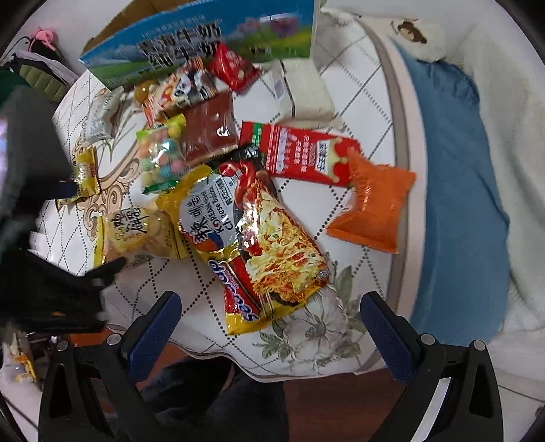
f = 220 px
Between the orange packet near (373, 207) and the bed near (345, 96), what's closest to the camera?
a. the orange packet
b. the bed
a.
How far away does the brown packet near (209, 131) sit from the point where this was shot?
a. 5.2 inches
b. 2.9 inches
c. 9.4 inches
c.
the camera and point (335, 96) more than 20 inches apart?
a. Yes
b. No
b.
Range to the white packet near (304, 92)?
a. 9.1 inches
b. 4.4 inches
a.
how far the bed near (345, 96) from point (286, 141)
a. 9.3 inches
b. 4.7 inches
b.
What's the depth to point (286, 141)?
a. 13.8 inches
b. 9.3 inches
b.
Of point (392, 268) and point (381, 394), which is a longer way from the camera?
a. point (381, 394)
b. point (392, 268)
a.
